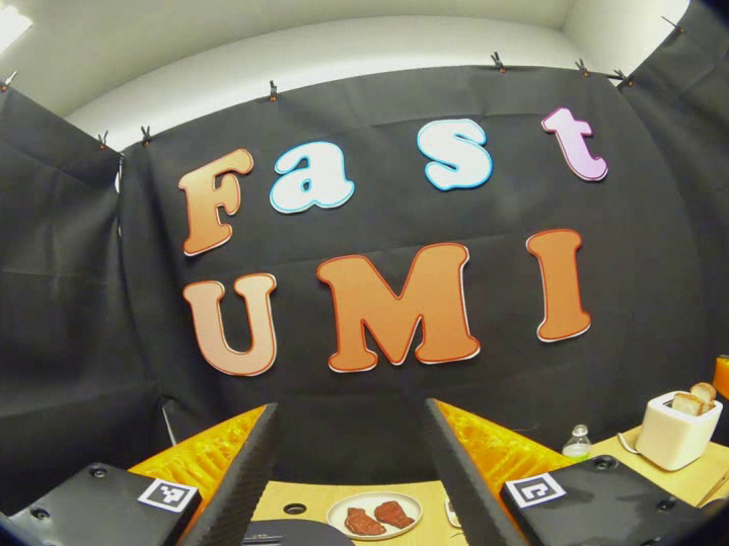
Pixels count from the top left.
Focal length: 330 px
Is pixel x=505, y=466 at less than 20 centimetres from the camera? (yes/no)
Yes
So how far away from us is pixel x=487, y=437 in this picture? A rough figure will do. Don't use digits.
Ten centimetres
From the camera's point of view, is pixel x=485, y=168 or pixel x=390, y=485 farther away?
Pixel x=485, y=168
